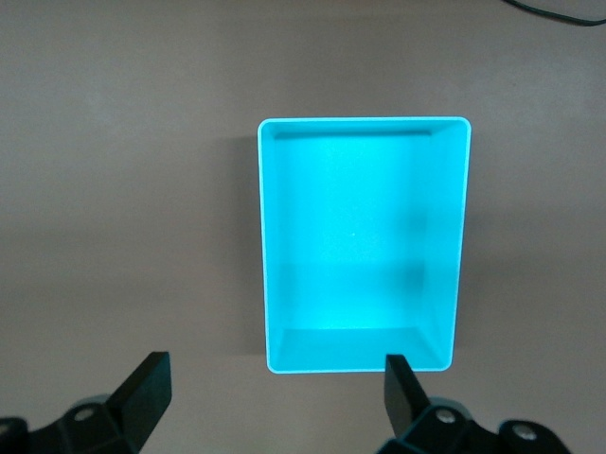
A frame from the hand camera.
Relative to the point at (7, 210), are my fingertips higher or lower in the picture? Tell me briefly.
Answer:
The fingertips are lower in the picture.
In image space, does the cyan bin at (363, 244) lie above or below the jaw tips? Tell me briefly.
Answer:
In the frame, the cyan bin at (363, 244) is above the jaw tips.
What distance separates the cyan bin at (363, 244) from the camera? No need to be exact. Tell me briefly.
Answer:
51 centimeters or so.
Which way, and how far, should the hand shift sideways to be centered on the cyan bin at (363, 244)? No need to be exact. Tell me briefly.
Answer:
For the cyan bin at (363, 244): 9 centimeters to the right.
